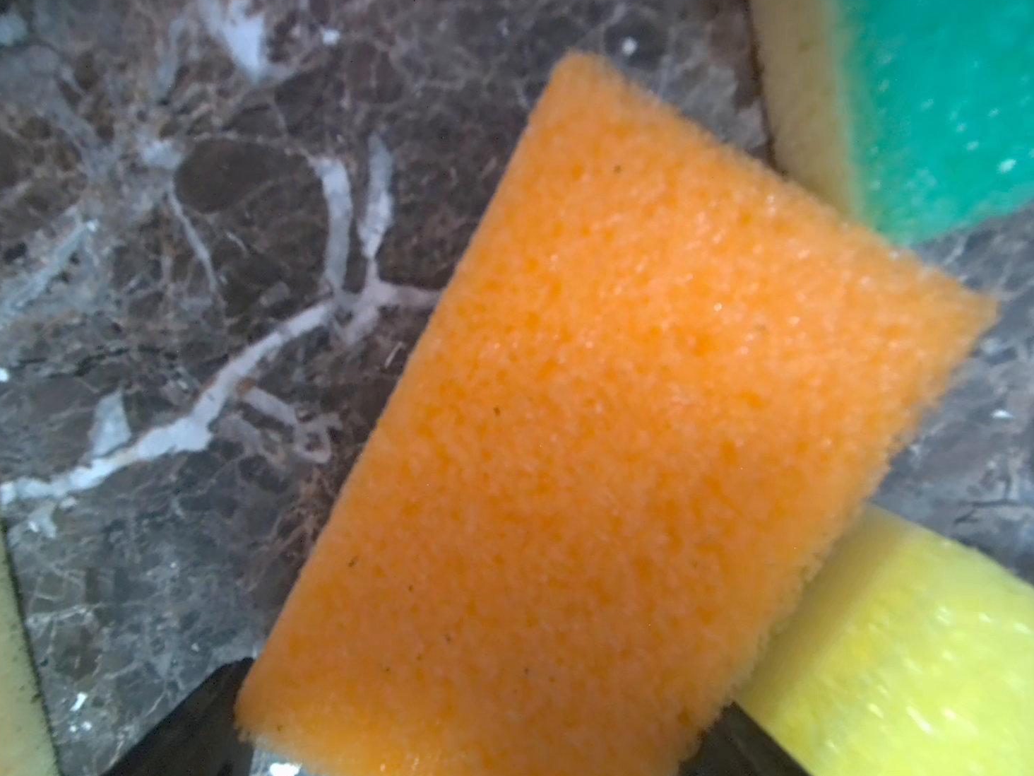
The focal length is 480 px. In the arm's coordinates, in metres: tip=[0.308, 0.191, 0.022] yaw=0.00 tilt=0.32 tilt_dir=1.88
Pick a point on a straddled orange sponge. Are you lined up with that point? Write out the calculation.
Straddled orange sponge: at (588, 456)
Going straight down, the gripper lands at: (448, 689)
Gap right in the picture ≈ 0.021 m
Gap up in the picture ≈ 0.049 m
Picture right, in the arm's axes = (cos(yaw), sin(yaw)) = (cos(0.00), sin(0.00)) = (1.000, 0.000)
Picture up, in the arm's axes = (-sin(yaw), cos(yaw)) = (0.000, 1.000)
Move = gap right · picture right + gap up · picture up = 0.021 · (1.000, 0.000) + 0.049 · (0.000, 1.000) = (0.021, 0.049) m
New position = tip + move = (0.308, 0.191) + (0.021, 0.049) = (0.329, 0.240) m
Distance to move = √(0.021² + 0.049²) = 0.053 m
Lined up (within 0.02 m)? 0.053 ≥ 0.02, so no
